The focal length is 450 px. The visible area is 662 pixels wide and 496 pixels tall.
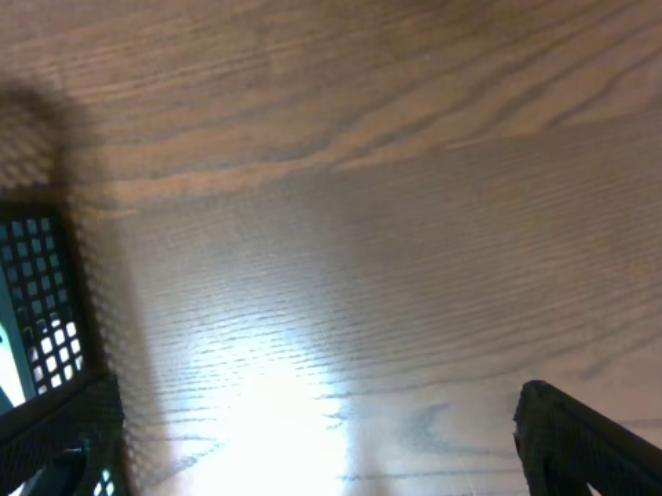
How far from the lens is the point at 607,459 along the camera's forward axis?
6.9 cm

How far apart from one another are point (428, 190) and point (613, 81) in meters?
0.137

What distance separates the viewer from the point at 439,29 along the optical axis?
291 mm

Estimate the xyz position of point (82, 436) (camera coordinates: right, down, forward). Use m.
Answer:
(-0.046, 0.035, 0.081)

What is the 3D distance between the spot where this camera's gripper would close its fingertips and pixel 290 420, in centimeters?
26.0

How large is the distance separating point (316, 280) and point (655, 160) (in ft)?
0.789

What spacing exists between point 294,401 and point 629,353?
24.2 centimetres

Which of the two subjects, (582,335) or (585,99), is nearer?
(585,99)

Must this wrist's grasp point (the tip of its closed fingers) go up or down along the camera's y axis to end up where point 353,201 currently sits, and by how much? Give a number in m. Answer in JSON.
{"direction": "up", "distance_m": 0.066}

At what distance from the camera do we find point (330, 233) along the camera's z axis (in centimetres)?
31.2

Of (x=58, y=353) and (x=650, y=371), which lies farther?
(x=650, y=371)

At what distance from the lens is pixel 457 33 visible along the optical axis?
0.291 meters

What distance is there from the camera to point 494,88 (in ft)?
0.972

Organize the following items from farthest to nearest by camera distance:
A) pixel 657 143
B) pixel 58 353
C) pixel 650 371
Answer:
pixel 650 371 → pixel 657 143 → pixel 58 353

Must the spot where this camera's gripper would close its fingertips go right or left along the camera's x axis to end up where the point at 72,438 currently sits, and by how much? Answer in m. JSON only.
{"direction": "left", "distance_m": 0.043}

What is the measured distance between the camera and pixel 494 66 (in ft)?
0.965

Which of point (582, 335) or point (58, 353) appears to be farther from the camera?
point (582, 335)

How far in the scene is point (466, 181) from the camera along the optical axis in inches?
12.04

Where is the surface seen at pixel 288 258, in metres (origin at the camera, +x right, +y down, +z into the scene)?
(-0.030, 0.007, 0.315)

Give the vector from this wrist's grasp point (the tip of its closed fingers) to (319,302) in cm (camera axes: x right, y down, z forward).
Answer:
(-0.5, 0.4, 22.5)

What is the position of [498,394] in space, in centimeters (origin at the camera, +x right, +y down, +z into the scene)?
(12.2, 10.7, 32.9)

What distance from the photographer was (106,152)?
305 millimetres

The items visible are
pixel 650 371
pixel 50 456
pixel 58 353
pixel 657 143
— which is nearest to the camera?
pixel 50 456

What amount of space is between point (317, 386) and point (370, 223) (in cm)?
12.6

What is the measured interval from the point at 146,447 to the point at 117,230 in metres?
0.169

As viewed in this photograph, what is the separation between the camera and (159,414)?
335 mm

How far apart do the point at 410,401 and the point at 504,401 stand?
68 millimetres
